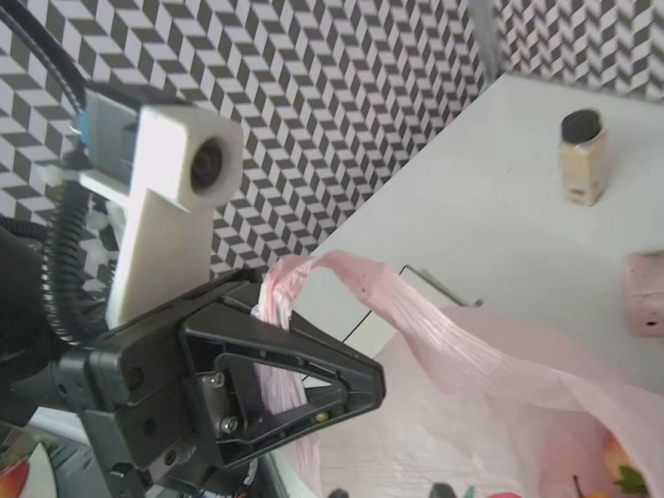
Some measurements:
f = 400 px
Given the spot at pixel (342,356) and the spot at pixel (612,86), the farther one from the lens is the spot at pixel (612,86).
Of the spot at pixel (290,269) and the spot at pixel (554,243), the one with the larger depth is the spot at pixel (554,243).
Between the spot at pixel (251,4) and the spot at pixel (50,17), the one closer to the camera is the spot at pixel (50,17).
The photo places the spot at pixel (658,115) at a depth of 519 millimetres.
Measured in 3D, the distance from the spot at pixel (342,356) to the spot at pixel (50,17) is 570 millimetres.
